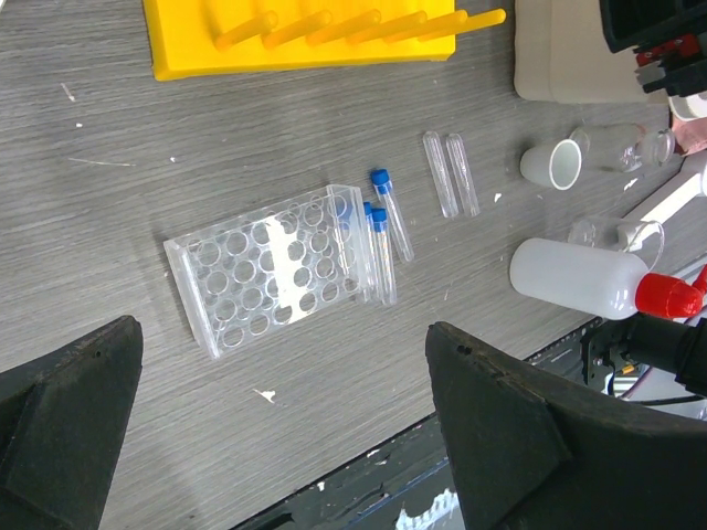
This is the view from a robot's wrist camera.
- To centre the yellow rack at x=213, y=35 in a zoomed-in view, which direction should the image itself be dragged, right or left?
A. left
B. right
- B. right
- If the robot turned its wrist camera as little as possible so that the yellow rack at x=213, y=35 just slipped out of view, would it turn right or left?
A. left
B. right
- B. right
